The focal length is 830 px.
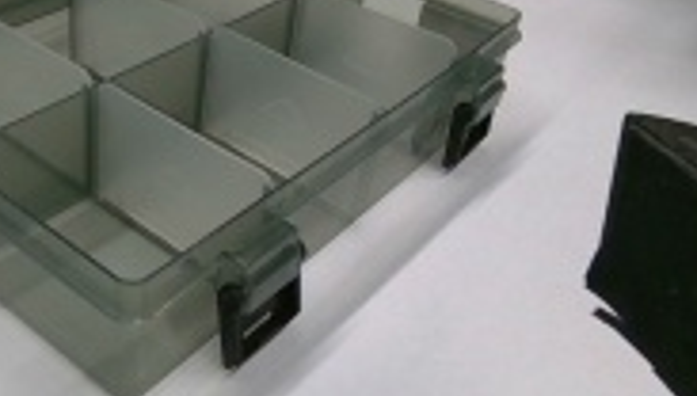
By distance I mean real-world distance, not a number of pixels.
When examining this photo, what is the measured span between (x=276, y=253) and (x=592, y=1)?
0.985 feet

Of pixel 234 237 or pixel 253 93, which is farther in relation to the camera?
pixel 253 93

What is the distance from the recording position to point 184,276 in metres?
0.172

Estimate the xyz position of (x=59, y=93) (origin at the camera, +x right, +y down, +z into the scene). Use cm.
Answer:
(-8.2, -3.0, 22.4)

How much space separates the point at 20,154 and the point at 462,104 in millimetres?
139

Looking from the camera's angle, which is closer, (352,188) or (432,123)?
(352,188)

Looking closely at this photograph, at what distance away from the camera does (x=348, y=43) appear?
28.8 cm

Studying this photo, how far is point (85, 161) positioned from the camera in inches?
9.02

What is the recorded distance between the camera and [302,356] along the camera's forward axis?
21.1cm

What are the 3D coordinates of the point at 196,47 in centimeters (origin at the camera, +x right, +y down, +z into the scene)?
(-4.7, -4.6, 25.0)

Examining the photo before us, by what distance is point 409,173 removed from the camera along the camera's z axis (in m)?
0.278

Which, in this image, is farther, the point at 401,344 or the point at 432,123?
the point at 432,123

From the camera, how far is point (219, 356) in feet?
0.673

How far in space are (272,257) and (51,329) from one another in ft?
0.184

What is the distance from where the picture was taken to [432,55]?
10.76 inches

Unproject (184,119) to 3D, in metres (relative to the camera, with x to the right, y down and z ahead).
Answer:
(-0.054, -0.026, 0.265)

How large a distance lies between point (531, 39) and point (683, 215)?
29.7cm

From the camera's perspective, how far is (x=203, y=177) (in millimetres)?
210

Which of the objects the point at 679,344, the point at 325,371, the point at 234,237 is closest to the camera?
the point at 679,344

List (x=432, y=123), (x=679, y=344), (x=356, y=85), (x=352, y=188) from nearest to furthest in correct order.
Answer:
1. (x=679, y=344)
2. (x=352, y=188)
3. (x=432, y=123)
4. (x=356, y=85)

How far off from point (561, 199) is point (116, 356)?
16.6 centimetres

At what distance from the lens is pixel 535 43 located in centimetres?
38.2

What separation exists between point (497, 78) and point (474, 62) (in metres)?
0.018
